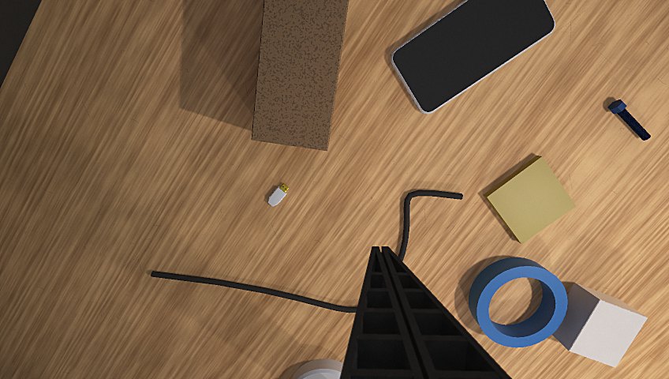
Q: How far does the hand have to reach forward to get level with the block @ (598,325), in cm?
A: 22.3 cm
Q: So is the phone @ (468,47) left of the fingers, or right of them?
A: Right
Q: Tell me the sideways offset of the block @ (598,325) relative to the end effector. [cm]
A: Right: 27.2 cm
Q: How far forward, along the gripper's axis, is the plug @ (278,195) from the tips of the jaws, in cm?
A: 24.9 cm
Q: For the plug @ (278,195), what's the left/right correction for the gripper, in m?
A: Left: 0.083 m
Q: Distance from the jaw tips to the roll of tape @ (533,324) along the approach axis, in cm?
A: 24.9 cm
